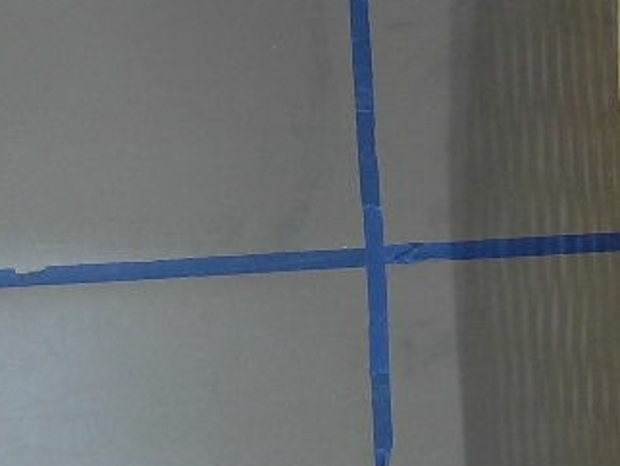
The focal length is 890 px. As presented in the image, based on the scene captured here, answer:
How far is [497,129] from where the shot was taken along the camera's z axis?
1.547ft

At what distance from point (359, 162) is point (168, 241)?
0.357 feet

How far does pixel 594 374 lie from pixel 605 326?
0.086 feet

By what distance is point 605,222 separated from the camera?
475 mm

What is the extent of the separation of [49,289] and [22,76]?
0.114 m

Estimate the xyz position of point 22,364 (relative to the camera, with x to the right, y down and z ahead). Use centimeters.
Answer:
(-15.4, 7.1, 46.9)

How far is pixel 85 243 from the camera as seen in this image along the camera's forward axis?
0.467 metres

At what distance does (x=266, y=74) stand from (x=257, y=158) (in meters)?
0.045

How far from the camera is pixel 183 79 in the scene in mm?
465

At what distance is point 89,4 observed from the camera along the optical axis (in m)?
0.462

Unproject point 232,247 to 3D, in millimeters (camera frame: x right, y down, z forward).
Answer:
(-41, 8, 469)

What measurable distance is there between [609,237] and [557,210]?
0.031 m

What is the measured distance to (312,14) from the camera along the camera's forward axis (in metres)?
0.466

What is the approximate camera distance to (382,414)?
475 mm

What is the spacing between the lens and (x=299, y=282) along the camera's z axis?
471mm

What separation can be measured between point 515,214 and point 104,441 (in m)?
0.249

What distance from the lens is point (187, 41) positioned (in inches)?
18.28

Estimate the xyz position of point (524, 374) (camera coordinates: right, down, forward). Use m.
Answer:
(0.113, 0.075, 0.477)
